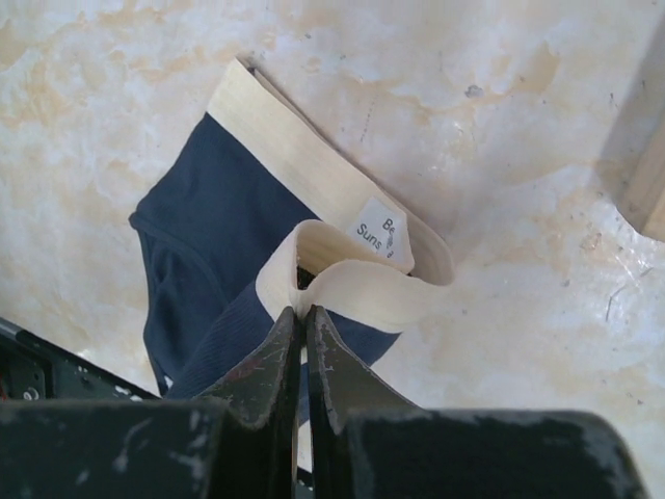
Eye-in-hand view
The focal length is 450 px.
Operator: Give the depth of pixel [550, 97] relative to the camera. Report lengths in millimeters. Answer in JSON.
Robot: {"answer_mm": 200}
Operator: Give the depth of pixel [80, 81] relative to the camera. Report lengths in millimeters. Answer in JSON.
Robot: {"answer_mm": 296}
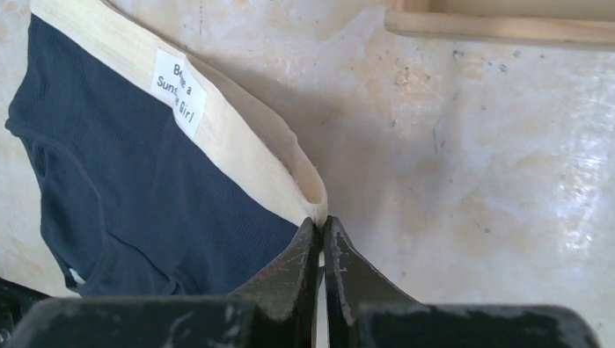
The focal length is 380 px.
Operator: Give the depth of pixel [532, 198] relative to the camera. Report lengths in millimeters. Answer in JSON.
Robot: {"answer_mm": 166}
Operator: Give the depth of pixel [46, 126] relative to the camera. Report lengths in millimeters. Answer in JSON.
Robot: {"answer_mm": 297}
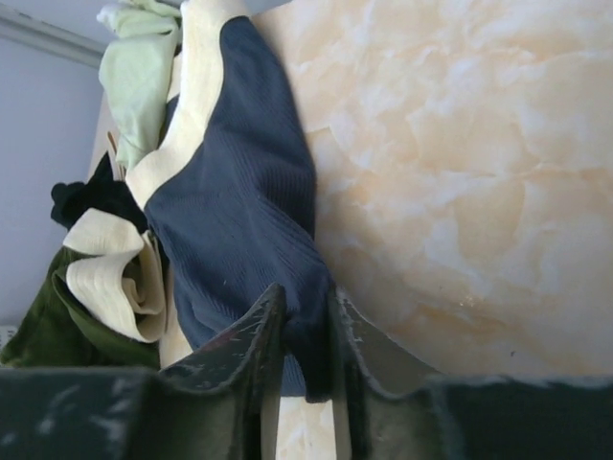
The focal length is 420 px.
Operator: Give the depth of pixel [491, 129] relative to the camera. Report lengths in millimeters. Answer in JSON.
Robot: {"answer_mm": 121}
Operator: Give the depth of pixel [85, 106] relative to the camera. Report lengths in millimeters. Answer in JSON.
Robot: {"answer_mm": 581}
